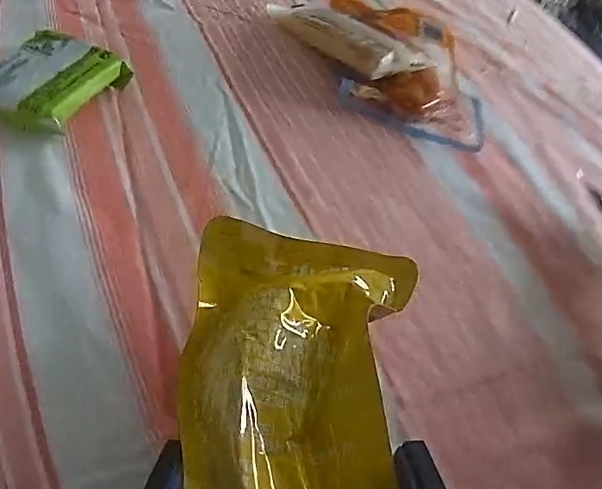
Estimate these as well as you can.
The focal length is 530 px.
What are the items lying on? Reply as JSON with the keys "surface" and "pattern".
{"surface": "cloth", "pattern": "stripes"}
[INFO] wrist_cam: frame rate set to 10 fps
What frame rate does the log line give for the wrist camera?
The log line gives a frame rate of 10 fps.
Which object has the greater depth, the green snack bar near (x=41, y=81) or the orange snack bag near (x=418, y=92)?
Looks like the orange snack bag.
Does the gap between the lens and the spot at pixel (x=468, y=224) exceed 40 cm?
No.
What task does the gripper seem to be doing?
Picking up or moving a packet
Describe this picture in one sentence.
A gripper's dark fingertips are on either side of a shiny yellow packet, with a green packet and some orange and white packaged items lying further back on striped cloth.
